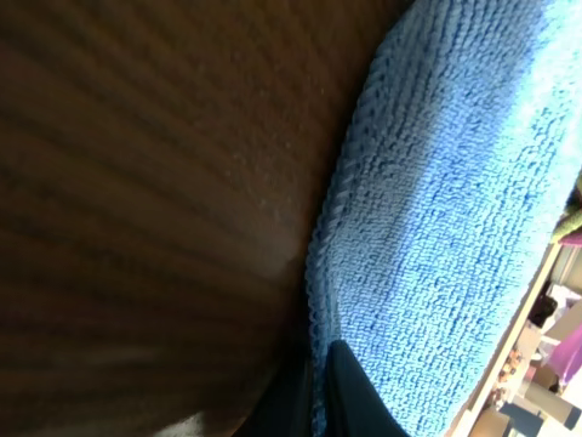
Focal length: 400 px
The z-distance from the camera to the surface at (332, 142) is 0.08 metres.
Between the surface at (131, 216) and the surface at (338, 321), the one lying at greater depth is the surface at (338, 321).
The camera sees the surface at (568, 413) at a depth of 1.34 metres.
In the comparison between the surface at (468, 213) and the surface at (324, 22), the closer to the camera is the surface at (324, 22).
